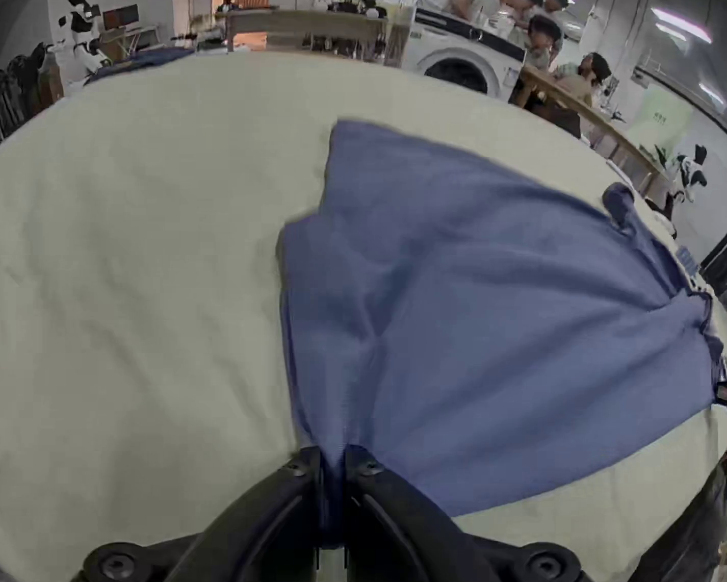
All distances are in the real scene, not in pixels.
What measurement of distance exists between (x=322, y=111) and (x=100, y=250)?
28.1cm

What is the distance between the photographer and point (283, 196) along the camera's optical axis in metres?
0.19

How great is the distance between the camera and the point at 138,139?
216mm

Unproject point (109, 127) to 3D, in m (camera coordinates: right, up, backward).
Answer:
(-0.305, 0.221, -0.232)

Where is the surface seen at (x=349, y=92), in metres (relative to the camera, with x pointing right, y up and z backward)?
(-0.011, 0.307, -0.386)

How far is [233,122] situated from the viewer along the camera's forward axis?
255 millimetres

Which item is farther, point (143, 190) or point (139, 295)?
point (143, 190)

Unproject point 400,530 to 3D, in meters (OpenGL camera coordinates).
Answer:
(0.014, -0.073, -0.069)

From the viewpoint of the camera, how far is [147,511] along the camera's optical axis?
0.08m

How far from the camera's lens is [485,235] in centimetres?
22.5

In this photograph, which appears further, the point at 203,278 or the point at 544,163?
the point at 544,163

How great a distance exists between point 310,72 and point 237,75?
135 mm

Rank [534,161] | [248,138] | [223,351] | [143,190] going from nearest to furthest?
[223,351]
[143,190]
[248,138]
[534,161]

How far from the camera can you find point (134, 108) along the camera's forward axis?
27.2 cm

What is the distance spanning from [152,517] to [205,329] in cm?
9.9

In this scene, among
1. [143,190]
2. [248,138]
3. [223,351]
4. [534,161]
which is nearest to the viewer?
[223,351]

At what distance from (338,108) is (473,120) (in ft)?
0.86

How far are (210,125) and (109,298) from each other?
0.707 ft

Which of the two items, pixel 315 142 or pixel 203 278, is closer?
pixel 203 278

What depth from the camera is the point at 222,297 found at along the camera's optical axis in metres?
0.14

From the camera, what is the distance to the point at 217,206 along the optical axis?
0.17 m

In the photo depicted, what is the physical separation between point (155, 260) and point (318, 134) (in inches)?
7.75

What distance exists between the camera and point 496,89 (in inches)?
46.22
